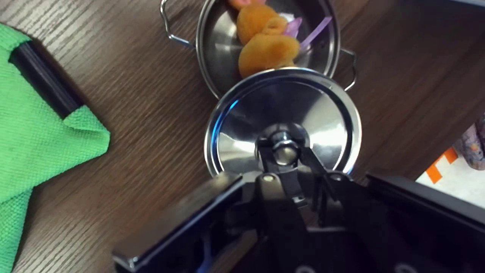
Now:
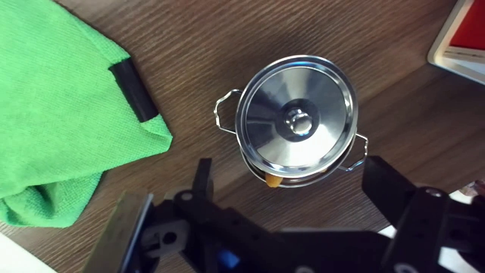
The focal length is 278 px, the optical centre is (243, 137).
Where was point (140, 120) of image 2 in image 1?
[62, 117]
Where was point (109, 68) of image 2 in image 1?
[9, 60]
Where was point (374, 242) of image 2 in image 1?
on the gripper
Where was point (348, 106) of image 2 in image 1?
moved
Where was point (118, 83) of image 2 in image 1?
[25, 77]
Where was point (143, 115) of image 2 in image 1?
[64, 108]
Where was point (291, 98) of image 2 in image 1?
moved
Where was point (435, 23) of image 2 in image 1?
out of view
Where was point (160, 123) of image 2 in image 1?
[87, 115]
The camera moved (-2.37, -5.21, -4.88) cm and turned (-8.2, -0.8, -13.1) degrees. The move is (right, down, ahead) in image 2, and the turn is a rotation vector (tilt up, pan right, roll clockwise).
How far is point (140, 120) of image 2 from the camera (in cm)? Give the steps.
Match in image 1: (62, 117)
Lens distortion: small
Without the rotation = (62, 117) rotated by (8.2, 0.8, 13.1) degrees = (76, 36)
Shift in y = 36 - 120 = -84 px
Pixels from centre = 36 - 137 = -101 px
Depth = (focal length · move down - pixels from centre · move ahead) / shift = (278 · (-5.21) - (-101) · (-4.88)) / (-84) = (-1448.38 - 492.88) / (-84) = -1941.26 / (-84) = 23.1 cm
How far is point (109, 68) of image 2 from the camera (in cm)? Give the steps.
Match in image 1: (9, 60)
Lens distortion: small
Without the rotation = (9, 60) rotated by (8.2, 0.8, 13.1) degrees = (30, -38)
Shift in y = -38 - 68 = -106 px
Pixels from centre = -38 - 137 = -175 px
Depth = (focal length · move down - pixels from centre · move ahead) / shift = (278 · (-5.21) - (-175) · (-4.88)) / (-106) = (-1448.38 - 854) / (-106) = -2302.38 / (-106) = 21.7 cm
